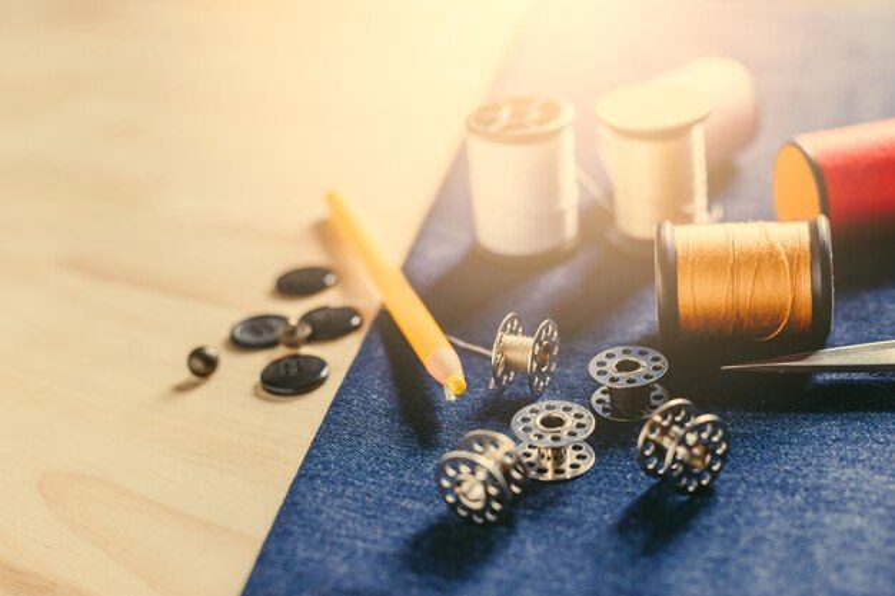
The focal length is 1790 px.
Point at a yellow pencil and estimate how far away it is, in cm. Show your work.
Position in the image: (402, 302)
Endpoints: (329, 193), (462, 392)
Size in the image = √((462 - 329)² + (392 - 193)²) = 239 px
True size ≈ 5.8 cm
Depth = focal length · true size / size in the image = 1790 · 5.8 / 239 = 43.4 cm
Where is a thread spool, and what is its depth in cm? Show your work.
Position in the image: (745, 280)
Endpoints: (656, 282), (831, 279)
Size in the image = √((831 - 656)² + (282 - 279)²) = 175 px
True size ≈ 4.0 cm
Depth = focal length · true size / size in the image = 1790 · 4.0 / 175 = 40.9 cm
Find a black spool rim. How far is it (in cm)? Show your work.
Position in the image: (821, 279)
Endpoints: (821, 215), (821, 342)
Size in the image = 342 - 215 = 127 px
True size ≈ 2.9 cm
Depth = focal length · true size / size in the image = 1790 · 2.9 / 127 = 40.9 cm
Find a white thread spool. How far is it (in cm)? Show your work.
Position in the image: (523, 176)
Endpoints: (519, 97), (526, 255)
Size in the image = √((526 - 519)² + (255 - 97)²) = 158 px
True size ≈ 4.1 cm
Depth = focal length · true size / size in the image = 1790 · 4.1 / 158 = 46.4 cm
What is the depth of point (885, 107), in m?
0.53
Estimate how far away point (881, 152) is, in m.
0.46
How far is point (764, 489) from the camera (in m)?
0.37
